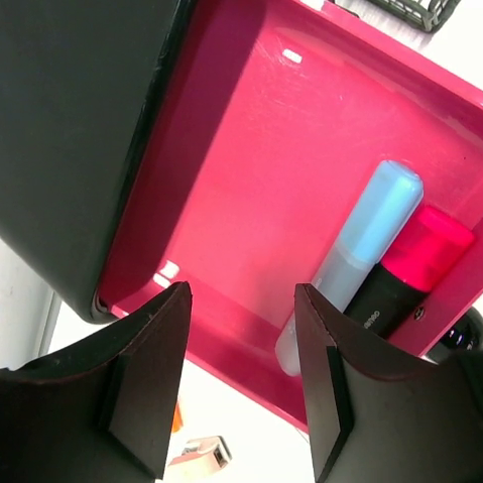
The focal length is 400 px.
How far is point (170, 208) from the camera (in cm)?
20.1
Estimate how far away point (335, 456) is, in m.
0.074
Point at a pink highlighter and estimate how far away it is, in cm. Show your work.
Pixel: (432, 241)
Opposite edges: (385, 255), (431, 289)
Apparent span = √((431 - 385)² + (289 - 255)²) = 57 px
Physical span ≈ 2.5 cm
Depth = focal length × physical span / apparent span = 400 × 2.5 / 57 = 17.5 cm
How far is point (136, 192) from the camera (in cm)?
16.5
